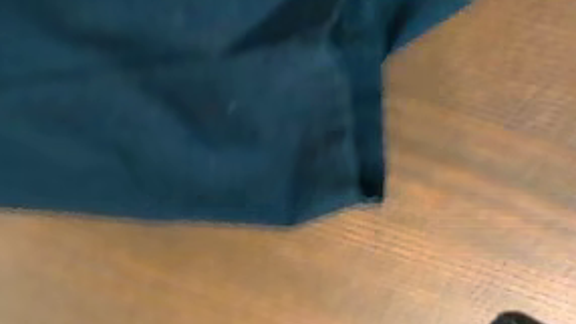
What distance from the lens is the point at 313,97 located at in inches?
10.10

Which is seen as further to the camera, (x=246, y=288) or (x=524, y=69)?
(x=246, y=288)

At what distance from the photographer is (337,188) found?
0.865 ft

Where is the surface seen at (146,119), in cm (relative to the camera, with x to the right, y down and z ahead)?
(-5.8, -1.7, 26.1)

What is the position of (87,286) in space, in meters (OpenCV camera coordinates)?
(-0.087, 0.055, 0.280)

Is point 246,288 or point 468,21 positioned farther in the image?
point 246,288

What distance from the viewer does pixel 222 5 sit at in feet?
0.822

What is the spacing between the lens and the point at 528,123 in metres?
0.256

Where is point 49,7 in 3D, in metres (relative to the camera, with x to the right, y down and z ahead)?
(-0.098, -0.063, 0.253)

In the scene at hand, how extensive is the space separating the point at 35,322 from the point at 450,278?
0.176m

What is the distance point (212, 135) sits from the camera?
0.858 ft

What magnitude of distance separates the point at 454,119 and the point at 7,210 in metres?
0.191

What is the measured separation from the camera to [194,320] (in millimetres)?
278

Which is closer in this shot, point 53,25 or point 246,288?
point 53,25

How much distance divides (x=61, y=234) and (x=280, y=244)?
95 mm

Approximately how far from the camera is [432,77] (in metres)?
0.256

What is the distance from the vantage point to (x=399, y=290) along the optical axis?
269 mm

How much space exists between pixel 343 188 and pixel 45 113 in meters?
0.126

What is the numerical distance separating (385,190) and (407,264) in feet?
0.098

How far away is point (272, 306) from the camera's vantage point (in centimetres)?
27.4

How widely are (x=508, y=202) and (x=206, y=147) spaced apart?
115 millimetres
